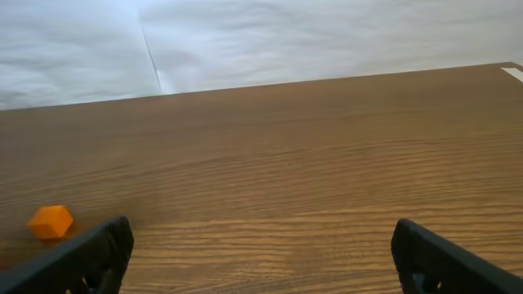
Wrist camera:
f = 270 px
How far should I advance the hand so its fingertips are level with the orange cube?
A. 15 centimetres
B. 7 centimetres
Answer:
A
so is the orange cube left of the tool tip or what
A. Yes
B. No
Answer:
A
